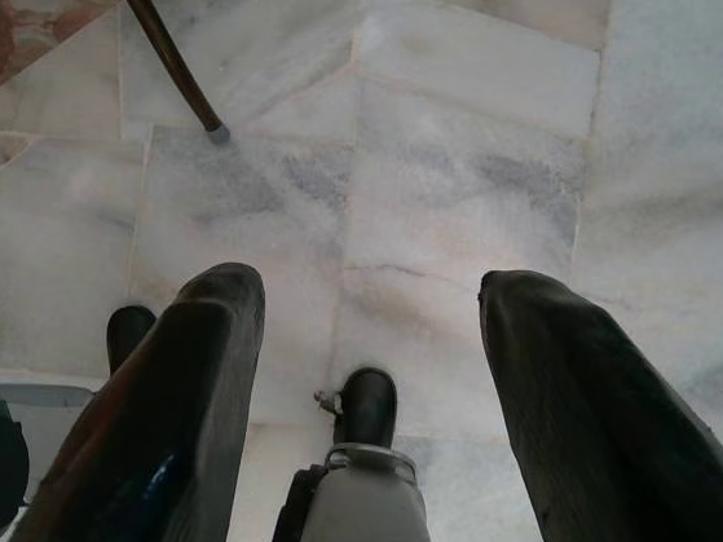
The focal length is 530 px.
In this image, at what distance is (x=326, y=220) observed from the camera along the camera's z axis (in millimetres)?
667

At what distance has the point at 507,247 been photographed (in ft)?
2.180

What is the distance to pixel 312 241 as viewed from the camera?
0.666 m

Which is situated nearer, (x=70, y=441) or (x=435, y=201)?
(x=70, y=441)

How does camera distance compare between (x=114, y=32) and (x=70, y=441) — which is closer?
(x=70, y=441)

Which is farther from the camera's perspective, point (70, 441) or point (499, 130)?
point (499, 130)

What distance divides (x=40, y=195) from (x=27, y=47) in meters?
0.297

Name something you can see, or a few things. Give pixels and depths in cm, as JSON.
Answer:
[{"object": "marble floor", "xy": [474, 179], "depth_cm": 66.5}]

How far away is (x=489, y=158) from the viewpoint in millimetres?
666

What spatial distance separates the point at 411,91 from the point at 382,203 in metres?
0.152

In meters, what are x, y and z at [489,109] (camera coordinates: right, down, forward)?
(0.163, -0.207, 0.666)

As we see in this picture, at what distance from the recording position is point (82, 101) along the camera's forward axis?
66.3 centimetres

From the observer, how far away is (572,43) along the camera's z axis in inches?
26.28

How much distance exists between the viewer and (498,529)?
0.659 metres

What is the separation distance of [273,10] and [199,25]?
0.098 m

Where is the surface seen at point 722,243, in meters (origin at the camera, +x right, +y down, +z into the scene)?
(0.450, -0.034, 0.665)

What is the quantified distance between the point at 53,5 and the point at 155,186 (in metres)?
0.285

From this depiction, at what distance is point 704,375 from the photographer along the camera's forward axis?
0.663 m
